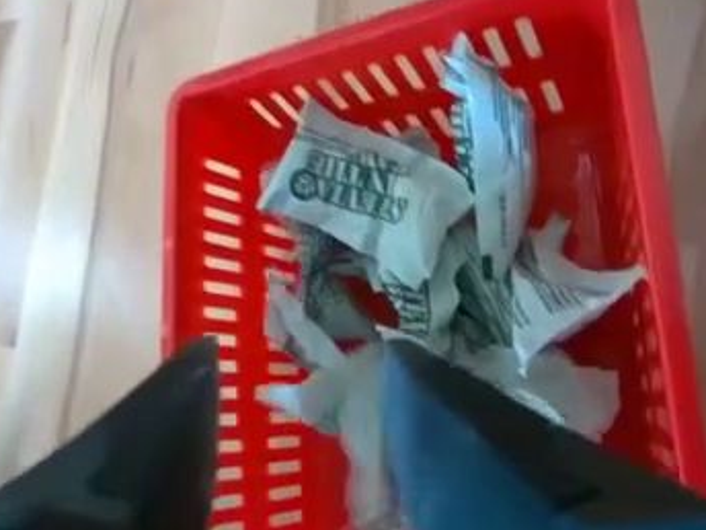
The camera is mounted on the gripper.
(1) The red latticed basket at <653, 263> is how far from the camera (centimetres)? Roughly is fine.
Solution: 12 cm
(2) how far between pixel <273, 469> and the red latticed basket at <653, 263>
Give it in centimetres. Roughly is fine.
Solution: 11 cm
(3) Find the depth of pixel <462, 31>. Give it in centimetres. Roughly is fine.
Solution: 15 cm
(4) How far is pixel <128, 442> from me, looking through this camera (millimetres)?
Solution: 67 mm
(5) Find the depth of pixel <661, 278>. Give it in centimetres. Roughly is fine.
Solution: 12 cm
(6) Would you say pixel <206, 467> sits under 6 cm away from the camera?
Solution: nope
